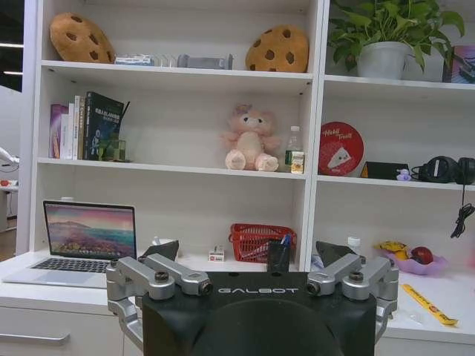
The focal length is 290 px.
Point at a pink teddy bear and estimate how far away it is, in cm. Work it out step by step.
Position in the image: (251, 139)
Edge pixels: (222, 136), (279, 139)
Apparent span = √((279 − 222)² + (139 − 136)²) = 57 px
Real span ≈ 22.1 cm
Distance from the camera = focal length × real span ÷ apparent span = 290 × 22.1 ÷ 57 = 112.4 cm
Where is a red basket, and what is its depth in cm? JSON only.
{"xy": [249, 239], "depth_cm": 106.6}
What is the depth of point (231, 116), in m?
1.177
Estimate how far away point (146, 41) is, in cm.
122.7
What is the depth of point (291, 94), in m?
1.183
